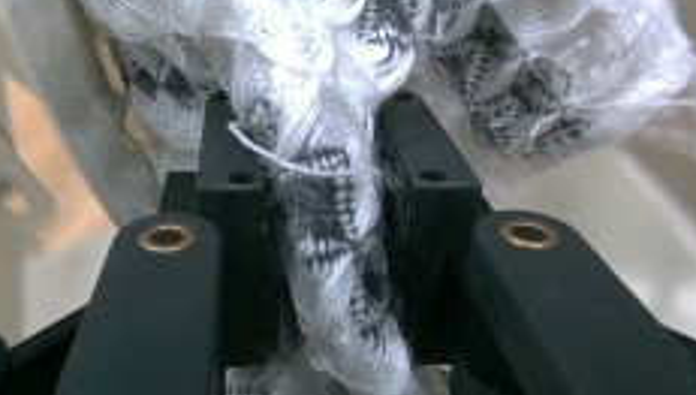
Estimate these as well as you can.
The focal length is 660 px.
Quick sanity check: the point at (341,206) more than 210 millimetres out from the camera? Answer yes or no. No.
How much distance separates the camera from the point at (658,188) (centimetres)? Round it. 21 centimetres.
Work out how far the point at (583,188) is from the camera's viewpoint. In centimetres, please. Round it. 21 centimetres.
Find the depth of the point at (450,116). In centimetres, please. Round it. 11 centimetres.
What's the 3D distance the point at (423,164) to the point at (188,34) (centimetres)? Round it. 4 centimetres.
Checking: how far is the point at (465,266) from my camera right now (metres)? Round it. 0.08 metres.
